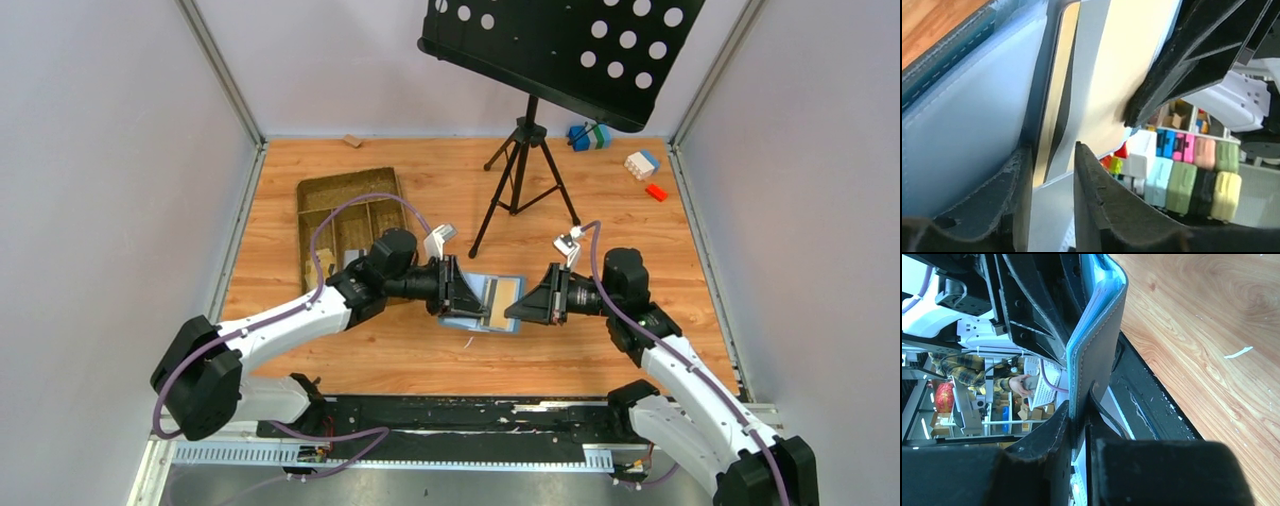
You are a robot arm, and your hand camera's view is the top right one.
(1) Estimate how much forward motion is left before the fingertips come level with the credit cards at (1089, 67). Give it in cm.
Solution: 1.0 centimeters ahead.
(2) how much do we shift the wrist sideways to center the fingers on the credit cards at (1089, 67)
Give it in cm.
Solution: That's 1.3 centimeters right.
